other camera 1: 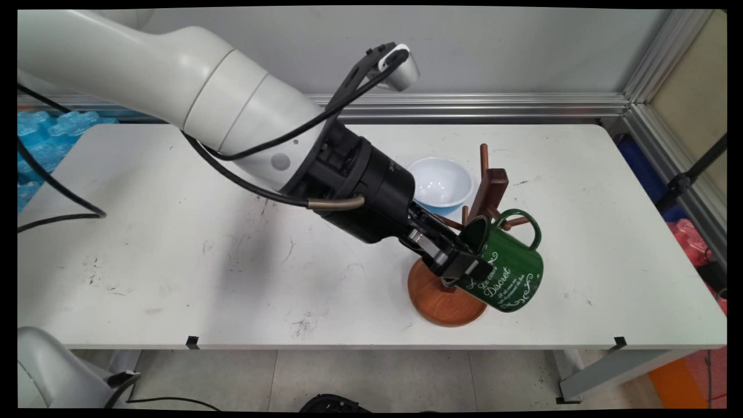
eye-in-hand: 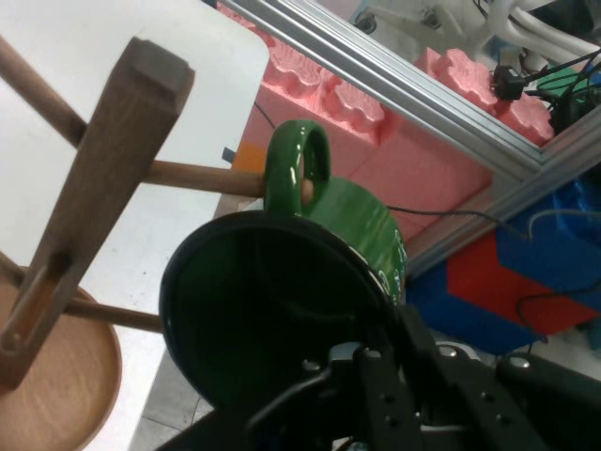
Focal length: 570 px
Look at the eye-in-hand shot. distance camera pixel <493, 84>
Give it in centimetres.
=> 111.7
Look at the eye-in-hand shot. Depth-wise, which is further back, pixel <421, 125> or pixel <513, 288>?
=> pixel <513, 288>
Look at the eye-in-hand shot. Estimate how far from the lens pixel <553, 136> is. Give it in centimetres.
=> 114.6
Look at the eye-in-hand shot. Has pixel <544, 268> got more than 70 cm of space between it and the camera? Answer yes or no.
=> Yes
